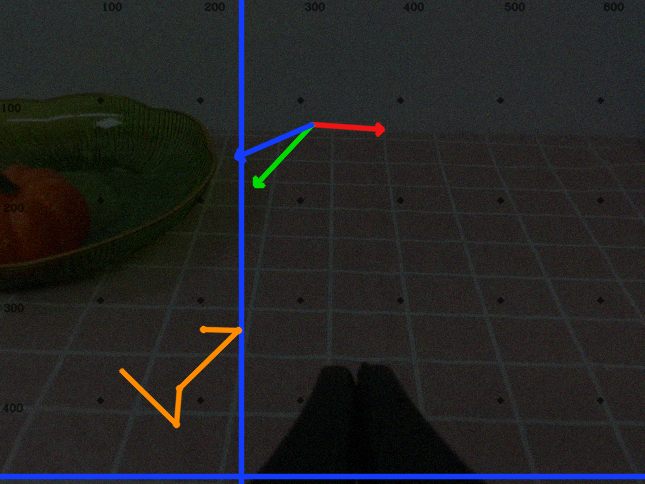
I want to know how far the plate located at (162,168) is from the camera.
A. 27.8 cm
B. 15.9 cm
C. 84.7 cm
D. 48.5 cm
D.

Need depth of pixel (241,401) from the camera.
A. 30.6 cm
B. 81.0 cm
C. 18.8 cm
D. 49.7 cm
A.

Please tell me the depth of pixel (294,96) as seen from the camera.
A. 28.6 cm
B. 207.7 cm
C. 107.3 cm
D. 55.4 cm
D.

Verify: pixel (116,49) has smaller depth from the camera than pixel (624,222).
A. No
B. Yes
A.

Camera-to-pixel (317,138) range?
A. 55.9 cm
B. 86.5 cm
A.

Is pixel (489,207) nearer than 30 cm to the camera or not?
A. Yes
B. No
B.

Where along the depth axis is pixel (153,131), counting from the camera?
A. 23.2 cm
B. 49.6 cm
B.

